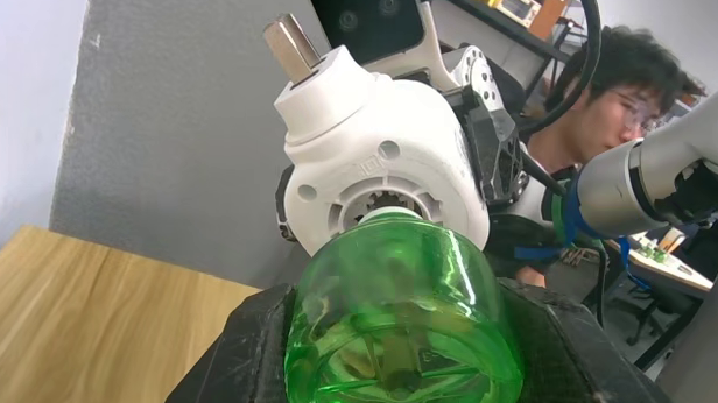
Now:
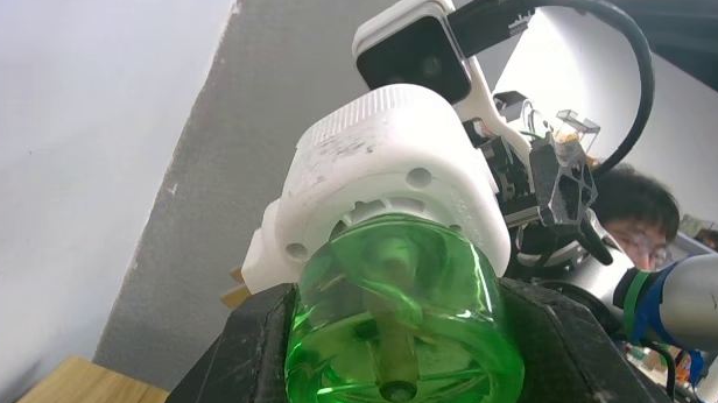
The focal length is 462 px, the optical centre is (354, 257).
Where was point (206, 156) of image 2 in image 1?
[127, 0]
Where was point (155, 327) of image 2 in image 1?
[107, 194]
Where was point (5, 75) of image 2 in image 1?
out of view
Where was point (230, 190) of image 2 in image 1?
[161, 40]
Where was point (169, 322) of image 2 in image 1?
[120, 187]
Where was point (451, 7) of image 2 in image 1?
out of view
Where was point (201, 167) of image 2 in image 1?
[123, 13]
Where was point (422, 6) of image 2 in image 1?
out of view
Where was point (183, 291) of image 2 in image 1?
[129, 155]
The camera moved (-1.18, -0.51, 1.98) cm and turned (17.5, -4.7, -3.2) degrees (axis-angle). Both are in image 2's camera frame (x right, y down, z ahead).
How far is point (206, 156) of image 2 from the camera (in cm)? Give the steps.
Same point in image 1: (127, 0)
Lens distortion: small
Without the rotation = (127, 0) rotated by (-17.5, 4.7, 3.2) degrees = (203, 158)
Shift in x = 203 - 206 = -3 px, too small to triangulate
Depth by eye ≈ 61.4 cm
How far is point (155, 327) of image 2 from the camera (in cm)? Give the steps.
Same point in image 1: (107, 194)
Lens distortion: small
Without the rotation = (107, 194) rotated by (-17.5, 4.7, 3.2) degrees = (154, 324)
Shift in y = 324 - 327 = -3 px, too small to triangulate
Depth by eye ≈ 67.6 cm
